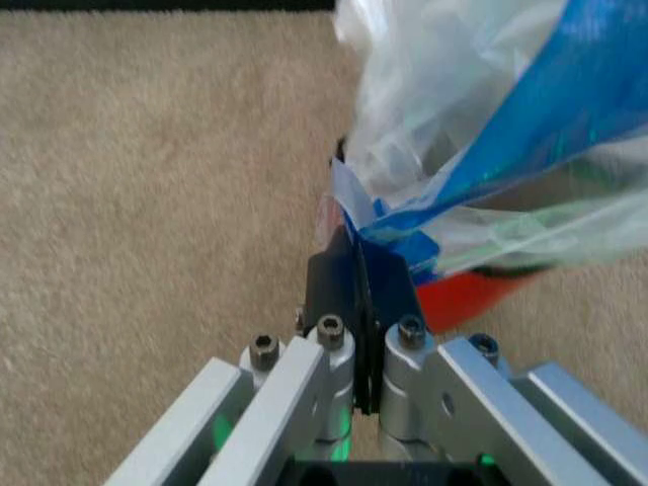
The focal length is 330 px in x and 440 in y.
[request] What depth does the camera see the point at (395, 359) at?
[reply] ~8 cm.
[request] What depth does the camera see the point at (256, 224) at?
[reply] ~40 cm.
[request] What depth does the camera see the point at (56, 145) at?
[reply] ~39 cm.
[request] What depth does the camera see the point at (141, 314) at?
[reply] ~34 cm.
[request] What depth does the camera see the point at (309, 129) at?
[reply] ~46 cm.
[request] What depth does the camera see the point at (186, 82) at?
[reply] ~46 cm.
